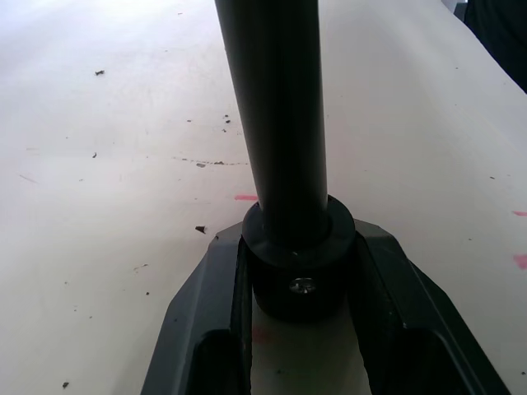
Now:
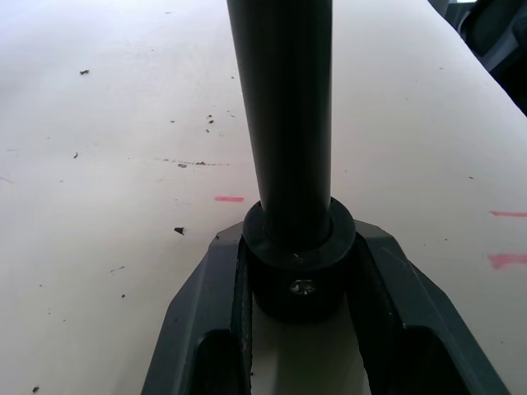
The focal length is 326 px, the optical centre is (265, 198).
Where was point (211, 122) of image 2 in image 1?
[227, 121]
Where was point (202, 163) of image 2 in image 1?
[221, 162]
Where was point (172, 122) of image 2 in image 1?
[189, 121]
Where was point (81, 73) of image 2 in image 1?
[96, 74]
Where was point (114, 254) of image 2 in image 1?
[136, 253]
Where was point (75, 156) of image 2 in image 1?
[94, 156]
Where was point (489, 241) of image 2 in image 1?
[513, 241]
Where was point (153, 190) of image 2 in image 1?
[173, 189]
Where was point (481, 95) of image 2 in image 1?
[499, 94]
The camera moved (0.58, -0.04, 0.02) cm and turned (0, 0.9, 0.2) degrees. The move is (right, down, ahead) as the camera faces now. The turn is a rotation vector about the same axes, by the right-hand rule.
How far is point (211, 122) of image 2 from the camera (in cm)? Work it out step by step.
Same point in image 1: (227, 121)
Lens distortion: small
With the camera's turn undone = (227, 121) rotated by (0, -0.9, -0.2) degrees = (222, 121)
Disparity in x = 222 - 211 = 11 px
Pixels from centre = 222 - 265 = -43 px
Depth = (focal length * move right - pixels from centre * move ahead) / disparity = (326 * 0.58 - (-43) * 0.02) / 11 = (189.08 - (-0.86)) / 11 = 189.94 / 11 = 17.3 cm
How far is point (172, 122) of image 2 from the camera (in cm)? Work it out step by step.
Same point in image 1: (189, 121)
Lens distortion: small
With the camera's turn undone = (189, 121) rotated by (0, -0.9, -0.2) degrees = (183, 121)
Disparity in x = 183 - 172 = 11 px
Pixels from centre = 183 - 265 = -82 px
Depth = (focal length * move right - pixels from centre * move ahead) / disparity = (326 * 0.58 - (-82) * 0.02) / 11 = (189.08 - (-1.64)) / 11 = 190.72 / 11 = 17.3 cm
